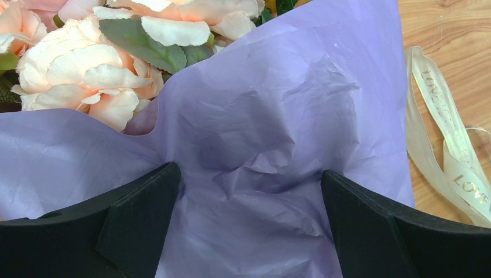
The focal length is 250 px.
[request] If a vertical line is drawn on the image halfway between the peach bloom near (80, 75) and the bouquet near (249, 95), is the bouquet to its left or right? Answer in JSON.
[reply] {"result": "right"}
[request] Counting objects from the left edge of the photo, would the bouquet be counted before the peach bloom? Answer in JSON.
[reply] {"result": "no"}
